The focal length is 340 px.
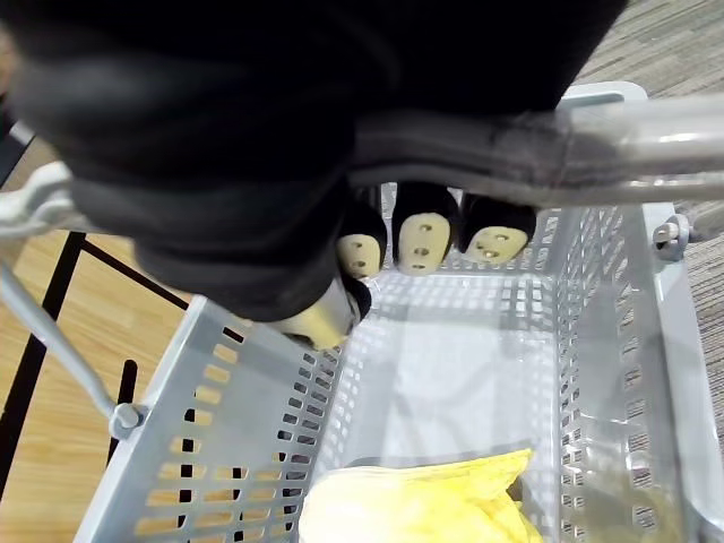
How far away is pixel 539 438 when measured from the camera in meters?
0.288

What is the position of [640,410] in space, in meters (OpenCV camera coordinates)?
(0.116, 0.051, 0.137)

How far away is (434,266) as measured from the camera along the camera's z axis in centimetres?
9.8

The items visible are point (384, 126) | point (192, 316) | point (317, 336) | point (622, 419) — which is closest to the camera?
point (384, 126)

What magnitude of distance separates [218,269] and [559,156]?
0.066 m

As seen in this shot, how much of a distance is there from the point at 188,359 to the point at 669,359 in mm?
237

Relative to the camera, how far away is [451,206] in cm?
8.2

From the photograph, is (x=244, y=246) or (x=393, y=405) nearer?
(x=244, y=246)

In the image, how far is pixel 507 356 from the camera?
332mm

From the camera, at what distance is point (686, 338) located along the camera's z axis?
0.401 ft

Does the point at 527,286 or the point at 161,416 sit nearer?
the point at 161,416

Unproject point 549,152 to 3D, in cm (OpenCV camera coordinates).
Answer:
(3.5, -2.4, 6.1)

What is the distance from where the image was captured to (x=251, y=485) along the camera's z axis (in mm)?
266

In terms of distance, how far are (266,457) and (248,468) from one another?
2.0cm

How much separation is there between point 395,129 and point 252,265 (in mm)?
37

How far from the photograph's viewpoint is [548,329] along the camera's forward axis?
327mm

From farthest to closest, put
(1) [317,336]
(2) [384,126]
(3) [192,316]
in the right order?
1. (3) [192,316]
2. (1) [317,336]
3. (2) [384,126]

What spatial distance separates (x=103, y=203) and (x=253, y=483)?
0.274m

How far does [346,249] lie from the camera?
90 millimetres

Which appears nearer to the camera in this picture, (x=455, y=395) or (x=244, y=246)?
(x=244, y=246)

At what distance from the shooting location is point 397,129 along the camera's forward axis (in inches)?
2.44

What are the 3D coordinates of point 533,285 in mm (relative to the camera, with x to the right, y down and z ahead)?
(184, 1, 349)
